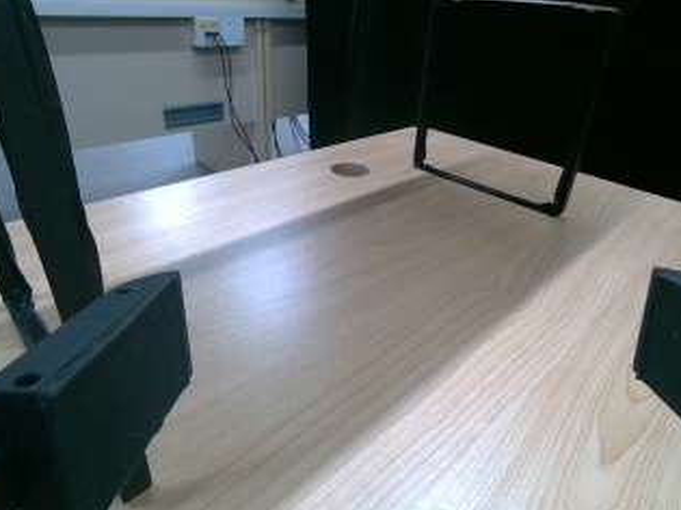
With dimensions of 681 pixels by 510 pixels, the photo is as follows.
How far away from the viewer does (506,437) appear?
0.873 ft

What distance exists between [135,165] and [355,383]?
8.010 ft

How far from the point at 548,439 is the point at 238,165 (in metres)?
2.031

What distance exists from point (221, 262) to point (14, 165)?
30.0 centimetres

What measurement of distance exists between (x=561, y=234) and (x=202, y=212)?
0.394m

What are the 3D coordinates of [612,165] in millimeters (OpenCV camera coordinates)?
(634, -209, 1060)

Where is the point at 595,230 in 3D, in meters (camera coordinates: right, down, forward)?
(0.285, -0.028, 0.510)

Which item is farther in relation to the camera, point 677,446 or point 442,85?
point 442,85

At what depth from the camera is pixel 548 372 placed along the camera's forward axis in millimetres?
312

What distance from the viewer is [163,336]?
0.083 metres

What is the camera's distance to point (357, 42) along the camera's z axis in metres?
1.562

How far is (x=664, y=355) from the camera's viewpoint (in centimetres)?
8.5

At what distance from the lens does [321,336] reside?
13.53 inches

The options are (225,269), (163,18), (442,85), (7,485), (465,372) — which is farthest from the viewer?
(163,18)

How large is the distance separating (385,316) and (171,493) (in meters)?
0.191

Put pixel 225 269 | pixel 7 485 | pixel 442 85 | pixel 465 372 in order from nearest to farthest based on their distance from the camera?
pixel 7 485
pixel 465 372
pixel 225 269
pixel 442 85

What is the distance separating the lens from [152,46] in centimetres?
156.7

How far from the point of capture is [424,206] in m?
0.558

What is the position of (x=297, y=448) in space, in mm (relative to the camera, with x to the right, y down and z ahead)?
(-24, 107, 259)

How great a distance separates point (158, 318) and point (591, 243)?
0.499 metres

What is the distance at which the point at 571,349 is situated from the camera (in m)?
0.335

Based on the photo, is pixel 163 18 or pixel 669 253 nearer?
pixel 669 253

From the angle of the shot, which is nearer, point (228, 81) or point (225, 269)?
point (225, 269)
